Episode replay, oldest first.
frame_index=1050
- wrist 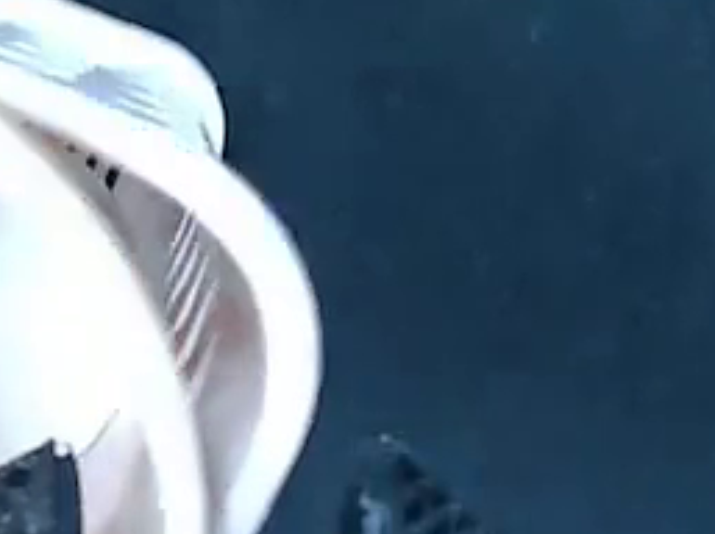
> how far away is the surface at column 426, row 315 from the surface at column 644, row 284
43 mm
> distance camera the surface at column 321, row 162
249 mm
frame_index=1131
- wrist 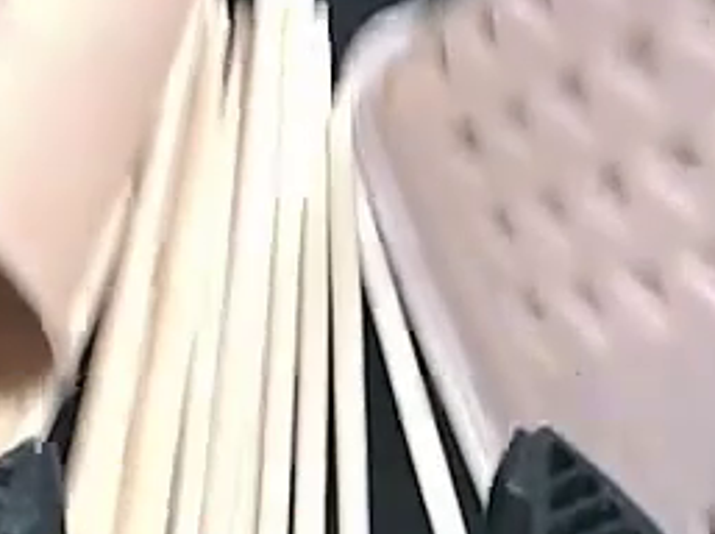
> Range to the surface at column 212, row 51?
242 mm
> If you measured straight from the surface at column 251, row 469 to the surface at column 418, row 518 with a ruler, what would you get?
35 mm
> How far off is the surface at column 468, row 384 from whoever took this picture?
244 mm
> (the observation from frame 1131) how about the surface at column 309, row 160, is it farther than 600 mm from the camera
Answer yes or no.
no
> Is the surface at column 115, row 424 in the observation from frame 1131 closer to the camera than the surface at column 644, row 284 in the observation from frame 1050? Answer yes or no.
yes
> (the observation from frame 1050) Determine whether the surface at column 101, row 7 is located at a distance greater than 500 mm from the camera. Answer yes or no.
no
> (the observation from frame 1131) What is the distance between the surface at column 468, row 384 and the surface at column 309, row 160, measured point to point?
53 mm
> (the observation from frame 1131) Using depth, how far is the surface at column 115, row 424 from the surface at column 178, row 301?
26 mm
